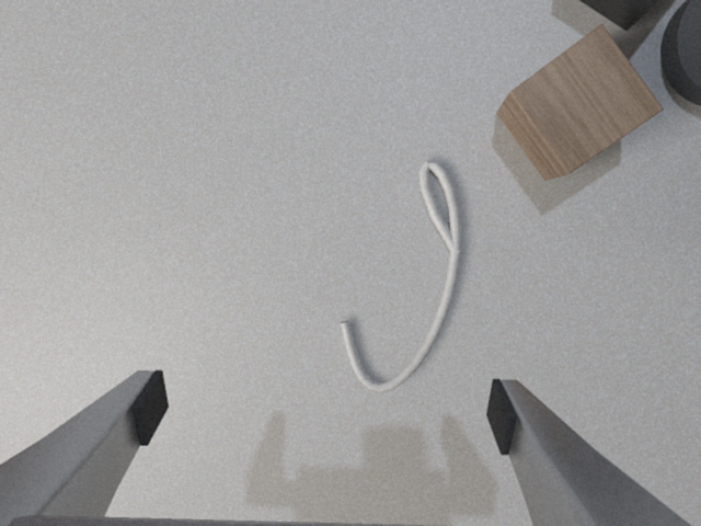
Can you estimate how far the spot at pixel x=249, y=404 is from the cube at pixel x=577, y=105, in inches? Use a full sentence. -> The segment joining the cube at pixel x=577, y=105 and the spot at pixel x=249, y=404 has a length of 11.4 inches.
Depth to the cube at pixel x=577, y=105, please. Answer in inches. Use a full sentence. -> Seen from the camera, the cube at pixel x=577, y=105 lies at a depth of 9.2 inches.
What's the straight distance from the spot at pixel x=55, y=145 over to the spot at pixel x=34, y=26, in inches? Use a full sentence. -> From the spot at pixel x=55, y=145 to the spot at pixel x=34, y=26 it is 3.4 inches.
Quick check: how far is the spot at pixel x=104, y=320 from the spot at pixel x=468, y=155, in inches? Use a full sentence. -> The distance of the spot at pixel x=104, y=320 from the spot at pixel x=468, y=155 is about 11.7 inches.
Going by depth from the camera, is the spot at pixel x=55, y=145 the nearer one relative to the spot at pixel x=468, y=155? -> Nope
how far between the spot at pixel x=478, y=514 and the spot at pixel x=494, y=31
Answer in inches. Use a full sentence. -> From the spot at pixel x=478, y=514 to the spot at pixel x=494, y=31 it is 12.8 inches.
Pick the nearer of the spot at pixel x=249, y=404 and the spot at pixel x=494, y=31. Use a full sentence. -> Measured from the camera, the closer of the spot at pixel x=249, y=404 and the spot at pixel x=494, y=31 is the spot at pixel x=494, y=31.
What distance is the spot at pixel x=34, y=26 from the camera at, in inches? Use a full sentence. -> The z-distance from the camera to the spot at pixel x=34, y=26 is 13.4 inches.
